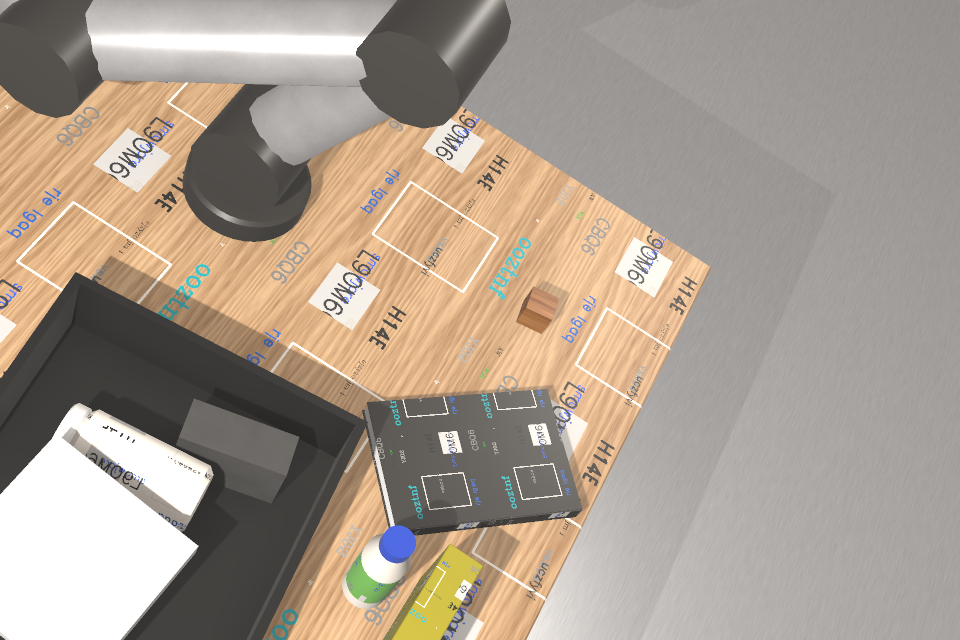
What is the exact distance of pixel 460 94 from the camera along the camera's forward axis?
46.27 inches

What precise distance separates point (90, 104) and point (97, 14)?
279 millimetres

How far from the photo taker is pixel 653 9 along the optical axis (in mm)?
3017

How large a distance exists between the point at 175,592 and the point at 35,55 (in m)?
0.48

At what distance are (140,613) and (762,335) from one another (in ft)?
5.65

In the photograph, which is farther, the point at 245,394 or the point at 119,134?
the point at 119,134

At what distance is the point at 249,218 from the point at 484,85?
1.38 meters

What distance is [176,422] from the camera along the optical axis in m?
1.32

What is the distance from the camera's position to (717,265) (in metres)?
2.70

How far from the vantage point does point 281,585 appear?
1.20 metres

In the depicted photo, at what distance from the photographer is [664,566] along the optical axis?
2.32m

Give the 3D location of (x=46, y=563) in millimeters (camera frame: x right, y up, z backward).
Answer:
(-352, -198, -1142)

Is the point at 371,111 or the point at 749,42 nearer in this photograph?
the point at 371,111

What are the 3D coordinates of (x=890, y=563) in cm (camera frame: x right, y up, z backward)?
(72.5, -43.0, -248.5)

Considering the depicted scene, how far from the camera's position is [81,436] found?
121.1 centimetres

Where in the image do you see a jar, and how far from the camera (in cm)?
[139,463], 121.6 cm

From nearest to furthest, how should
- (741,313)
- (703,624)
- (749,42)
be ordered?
(703,624), (741,313), (749,42)

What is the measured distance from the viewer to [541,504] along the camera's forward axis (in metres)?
1.39

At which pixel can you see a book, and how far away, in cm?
[470,461], 138.9 cm
